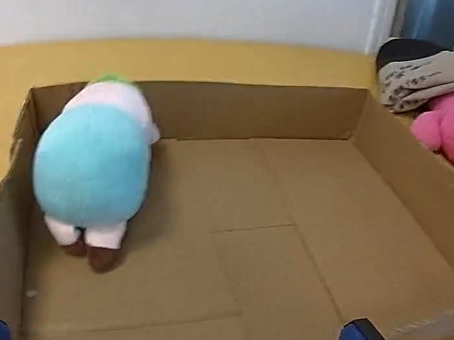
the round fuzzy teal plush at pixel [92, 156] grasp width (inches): 4
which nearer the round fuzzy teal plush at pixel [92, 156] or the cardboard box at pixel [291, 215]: round fuzzy teal plush
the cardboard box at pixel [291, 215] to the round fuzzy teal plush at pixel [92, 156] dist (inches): 9
